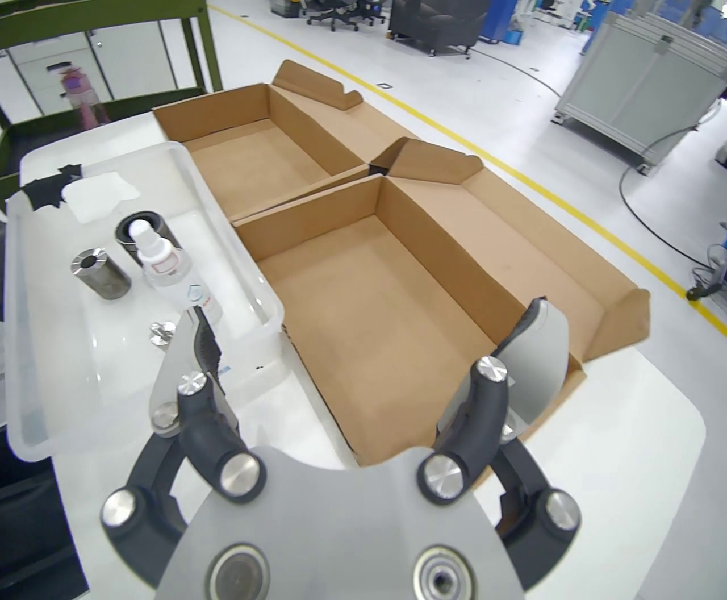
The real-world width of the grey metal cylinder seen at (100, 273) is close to thirty-seven millimetres.
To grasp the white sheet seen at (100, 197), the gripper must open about forty-six millimetres.
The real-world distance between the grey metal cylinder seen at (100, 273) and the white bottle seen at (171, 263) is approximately one hundred thirty-six millimetres.
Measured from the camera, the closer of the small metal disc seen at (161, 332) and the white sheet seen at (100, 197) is the small metal disc.
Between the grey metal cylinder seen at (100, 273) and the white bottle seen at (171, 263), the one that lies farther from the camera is the grey metal cylinder.
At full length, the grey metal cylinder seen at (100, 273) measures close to sixty-three millimetres.
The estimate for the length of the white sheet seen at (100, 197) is seventy-two millimetres.
